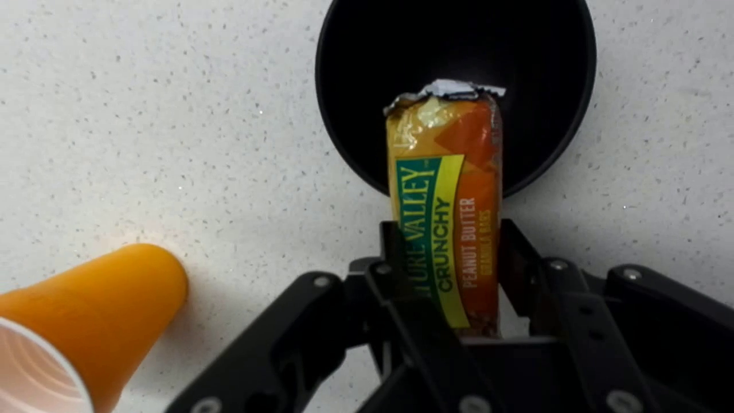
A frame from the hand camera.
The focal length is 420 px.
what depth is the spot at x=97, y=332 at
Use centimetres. 19.9 cm
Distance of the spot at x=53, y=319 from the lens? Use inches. 7.2 in
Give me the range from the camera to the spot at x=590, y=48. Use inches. 6.9 in
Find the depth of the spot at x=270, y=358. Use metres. 0.089 m
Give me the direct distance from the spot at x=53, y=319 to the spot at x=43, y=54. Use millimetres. 171 mm
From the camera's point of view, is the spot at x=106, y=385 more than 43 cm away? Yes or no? No
